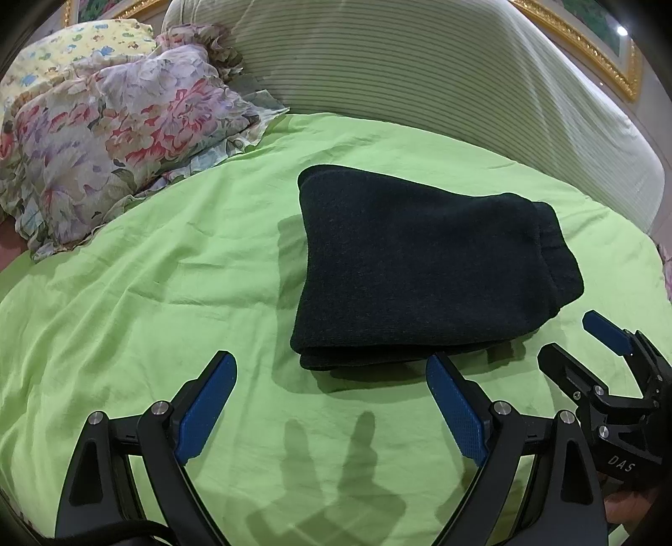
range to the surface at (326,138): 14.1 inches.
the surface at (340,152) z distance from camera: 13.5 inches.
depth to the surface at (308,126): 14.9 inches.
the surface at (162,108) to the surface at (439,485) straight line: 21.0 inches.
distance camera to the surface at (389,372): 7.1 inches.
camera range to the surface at (372,207): 7.3 inches.
